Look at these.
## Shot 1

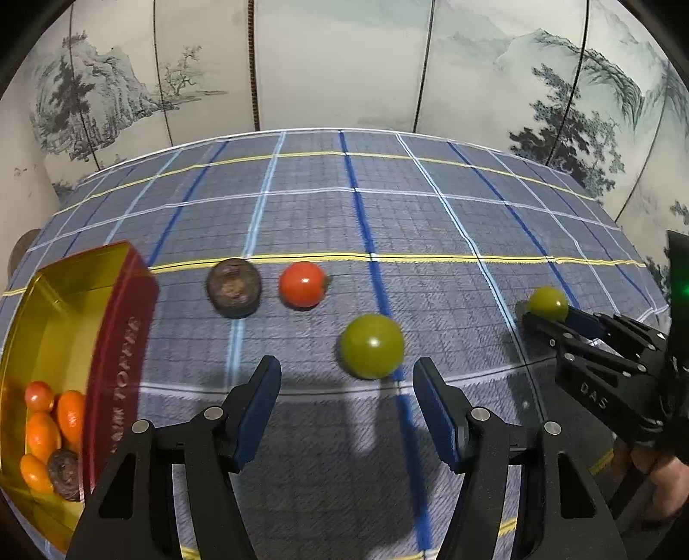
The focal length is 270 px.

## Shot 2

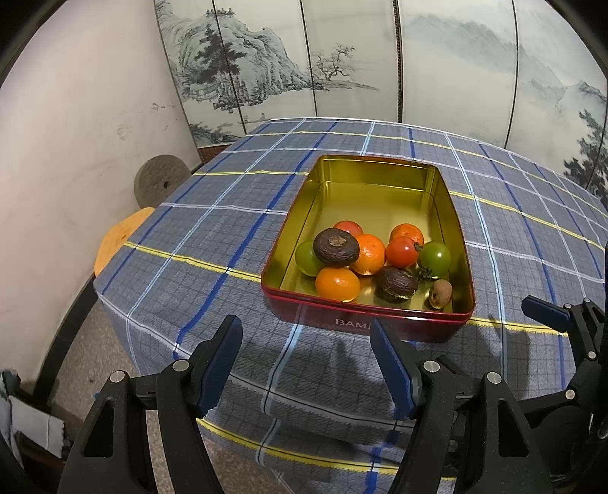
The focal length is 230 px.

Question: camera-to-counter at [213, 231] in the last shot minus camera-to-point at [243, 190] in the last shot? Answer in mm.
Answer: Roughly -63 millimeters.

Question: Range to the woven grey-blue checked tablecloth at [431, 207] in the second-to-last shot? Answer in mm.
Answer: The camera is 272 millimeters from the woven grey-blue checked tablecloth at [431, 207] in the second-to-last shot.

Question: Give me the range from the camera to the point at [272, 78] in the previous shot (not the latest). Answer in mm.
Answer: Depth: 557 millimeters.

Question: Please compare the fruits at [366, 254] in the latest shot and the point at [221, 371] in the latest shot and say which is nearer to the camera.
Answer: the point at [221, 371] in the latest shot

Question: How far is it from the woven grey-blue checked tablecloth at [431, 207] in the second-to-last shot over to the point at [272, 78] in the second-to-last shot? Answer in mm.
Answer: It's about 664 millimeters.

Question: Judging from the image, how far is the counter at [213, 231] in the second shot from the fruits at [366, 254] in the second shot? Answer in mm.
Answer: Straight line: 215 millimeters.

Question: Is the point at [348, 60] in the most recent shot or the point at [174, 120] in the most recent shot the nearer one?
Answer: The point at [348, 60] in the most recent shot, by the look of it.

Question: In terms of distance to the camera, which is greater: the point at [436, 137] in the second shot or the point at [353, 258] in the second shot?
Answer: That's the point at [436, 137] in the second shot.

